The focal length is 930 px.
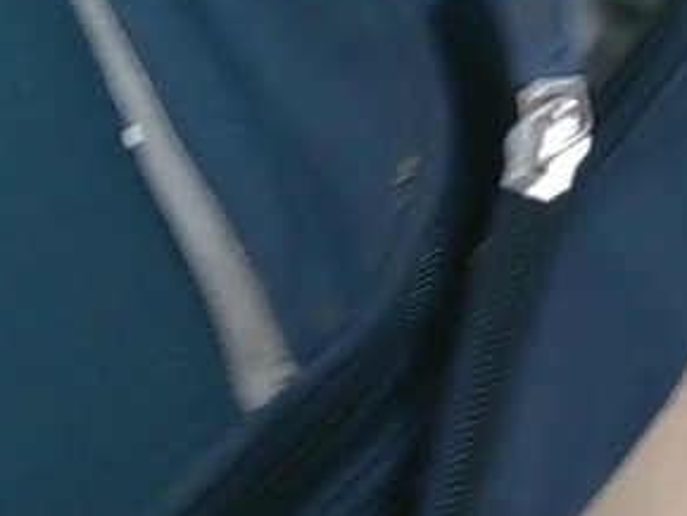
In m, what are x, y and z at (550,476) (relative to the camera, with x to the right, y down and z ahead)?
(0.034, 0.036, 0.147)

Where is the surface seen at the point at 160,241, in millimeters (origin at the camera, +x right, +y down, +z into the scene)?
(-36, -3, 191)

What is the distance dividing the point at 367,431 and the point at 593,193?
0.173 ft

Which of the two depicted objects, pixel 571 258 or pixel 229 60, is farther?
pixel 229 60

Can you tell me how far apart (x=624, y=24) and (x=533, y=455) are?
2.70 inches

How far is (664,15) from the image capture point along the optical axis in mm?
138

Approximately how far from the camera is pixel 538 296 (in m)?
0.134

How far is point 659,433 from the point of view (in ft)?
0.743

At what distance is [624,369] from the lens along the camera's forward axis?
5.89 inches

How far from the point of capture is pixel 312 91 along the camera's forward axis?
16.6 cm

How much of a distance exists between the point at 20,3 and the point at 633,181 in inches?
6.16

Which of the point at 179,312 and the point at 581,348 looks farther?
the point at 179,312

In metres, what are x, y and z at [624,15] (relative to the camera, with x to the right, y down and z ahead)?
(0.044, -0.038, 0.143)

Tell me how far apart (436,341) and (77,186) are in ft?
0.313

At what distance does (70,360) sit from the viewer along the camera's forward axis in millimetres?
190

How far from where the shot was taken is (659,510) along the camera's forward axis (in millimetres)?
217

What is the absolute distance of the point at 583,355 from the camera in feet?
0.473

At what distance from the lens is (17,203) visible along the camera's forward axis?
0.212 meters

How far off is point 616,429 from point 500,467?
0.087 feet

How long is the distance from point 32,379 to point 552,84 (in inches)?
4.71
